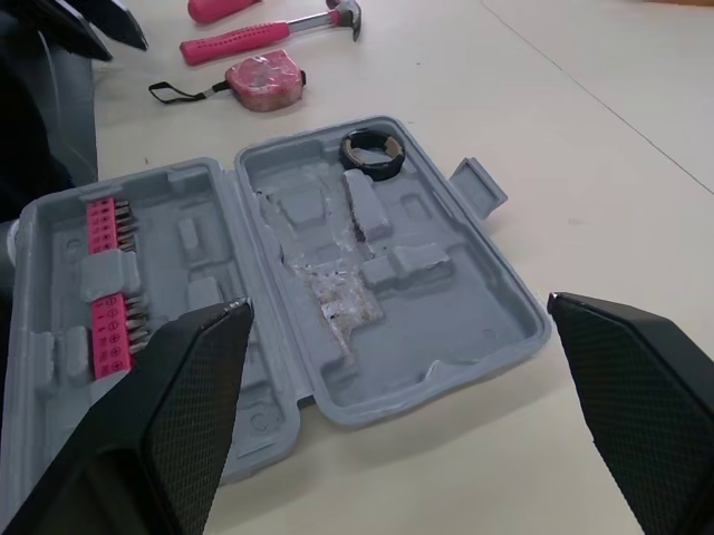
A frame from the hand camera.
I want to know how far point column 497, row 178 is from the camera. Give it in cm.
30.9

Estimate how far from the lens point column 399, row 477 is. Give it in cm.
18.9

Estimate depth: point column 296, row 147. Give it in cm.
30.5

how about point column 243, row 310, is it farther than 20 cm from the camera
nope

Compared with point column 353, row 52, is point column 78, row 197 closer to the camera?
yep

